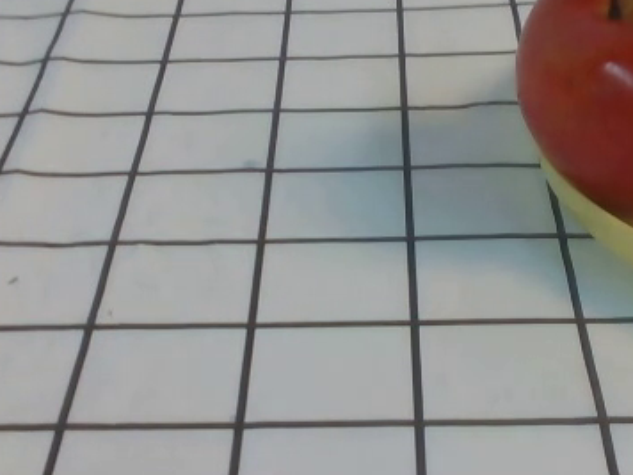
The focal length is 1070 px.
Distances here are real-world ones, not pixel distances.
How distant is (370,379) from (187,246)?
8.7 cm

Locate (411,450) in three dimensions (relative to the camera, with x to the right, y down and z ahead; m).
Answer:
(0.025, 0.056, 0.276)

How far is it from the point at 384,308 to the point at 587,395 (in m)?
0.067

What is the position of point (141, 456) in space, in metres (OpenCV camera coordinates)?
(-0.047, 0.058, 0.283)

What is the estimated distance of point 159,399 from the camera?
0.981ft

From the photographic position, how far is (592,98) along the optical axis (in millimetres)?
304

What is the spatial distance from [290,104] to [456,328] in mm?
141

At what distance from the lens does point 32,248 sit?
357mm

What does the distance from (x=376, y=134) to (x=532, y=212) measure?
0.239 feet

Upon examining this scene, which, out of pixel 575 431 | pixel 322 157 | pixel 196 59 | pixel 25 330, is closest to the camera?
pixel 575 431

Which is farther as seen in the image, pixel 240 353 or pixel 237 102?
pixel 237 102

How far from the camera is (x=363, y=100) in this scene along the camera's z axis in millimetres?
414

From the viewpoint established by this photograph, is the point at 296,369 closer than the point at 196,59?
Yes

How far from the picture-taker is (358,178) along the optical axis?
0.375m

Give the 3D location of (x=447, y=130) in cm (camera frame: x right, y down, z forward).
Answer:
(4.7, -3.9, 39.3)

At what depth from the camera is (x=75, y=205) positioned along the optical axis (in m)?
0.374

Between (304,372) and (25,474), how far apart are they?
80 millimetres

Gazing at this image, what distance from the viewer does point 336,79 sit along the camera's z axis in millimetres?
429

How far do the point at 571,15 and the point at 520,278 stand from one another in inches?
3.06

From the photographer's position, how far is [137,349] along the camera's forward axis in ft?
1.037

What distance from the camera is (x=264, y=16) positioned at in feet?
1.553

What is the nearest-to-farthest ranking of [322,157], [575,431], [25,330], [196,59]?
[575,431], [25,330], [322,157], [196,59]

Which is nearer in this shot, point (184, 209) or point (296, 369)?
point (296, 369)
